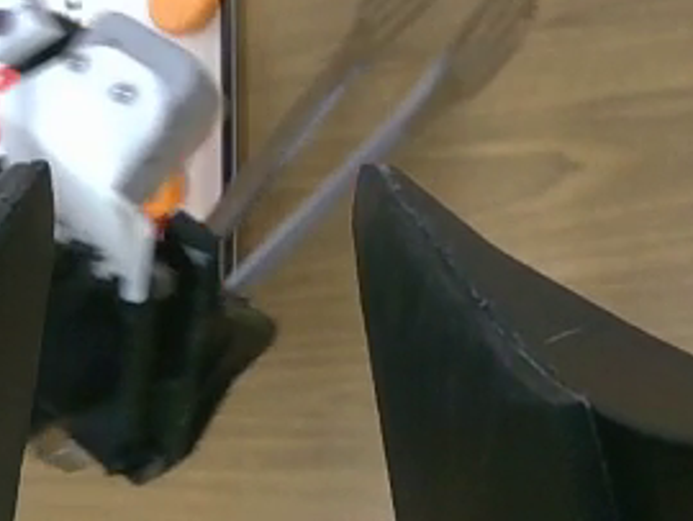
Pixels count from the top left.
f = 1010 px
The picture puts the spot at pixel [247, 111] at a depth of 51.6 cm.
The picture puts the spot at pixel [637, 127] at a depth of 46.4 cm.
The picture puts the spot at pixel [60, 401] at a depth of 31.4 cm.
The picture puts the spot at pixel [473, 65] at a depth of 48.9 cm.
The picture puts the spot at pixel [88, 411] at a depth of 31.7 cm.
